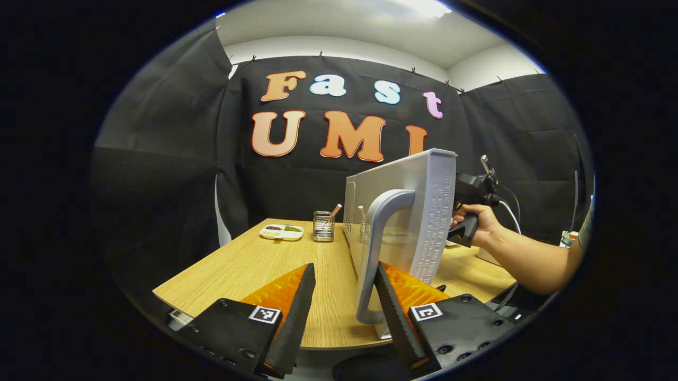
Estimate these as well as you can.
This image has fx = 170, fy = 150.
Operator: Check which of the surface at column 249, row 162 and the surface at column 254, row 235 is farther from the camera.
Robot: the surface at column 249, row 162
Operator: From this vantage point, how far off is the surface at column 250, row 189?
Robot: about 90.5 cm
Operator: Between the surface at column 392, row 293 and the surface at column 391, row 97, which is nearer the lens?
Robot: the surface at column 392, row 293
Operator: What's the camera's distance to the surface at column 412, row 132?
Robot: about 95.7 cm
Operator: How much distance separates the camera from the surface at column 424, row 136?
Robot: about 96.8 cm
